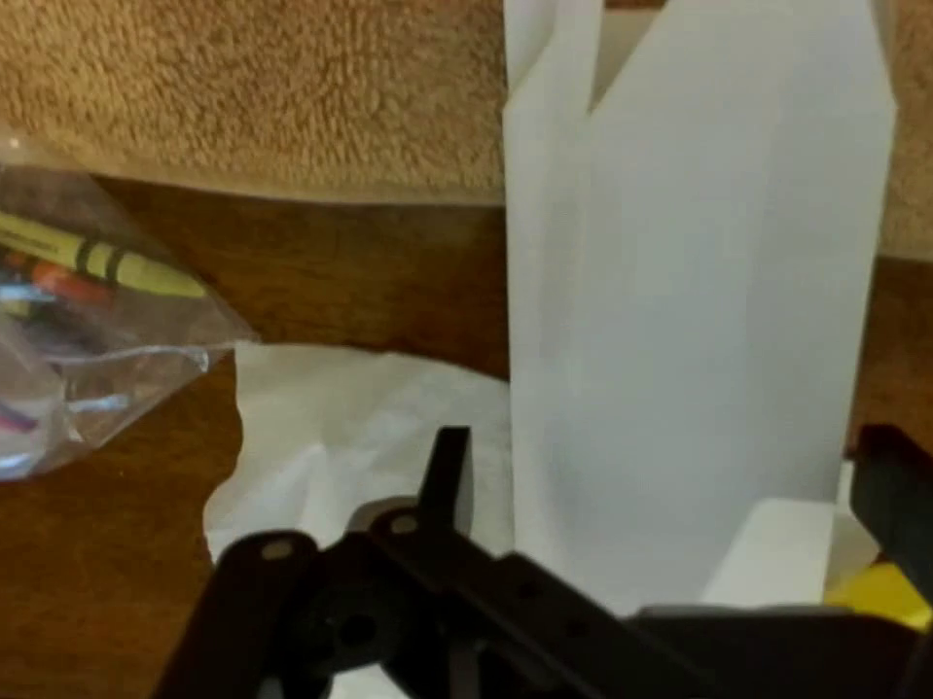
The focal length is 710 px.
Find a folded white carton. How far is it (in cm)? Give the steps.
Position in the image: (693, 292)
Endpoints: (509, 307), (868, 307)
Size in pixels = 868 − 509 = 359 px
Actual size ≈ 7.6 cm
Depth = focal length × actual size / size in pixels = 710 × 7.6 / 359 = 15.0 cm
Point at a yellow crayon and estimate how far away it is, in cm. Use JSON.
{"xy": [41, 238], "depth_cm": 16.8}
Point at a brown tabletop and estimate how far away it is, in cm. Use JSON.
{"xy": [374, 277], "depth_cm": 17.8}
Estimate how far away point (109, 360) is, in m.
0.179
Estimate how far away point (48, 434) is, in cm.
18.3
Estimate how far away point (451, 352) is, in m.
0.185
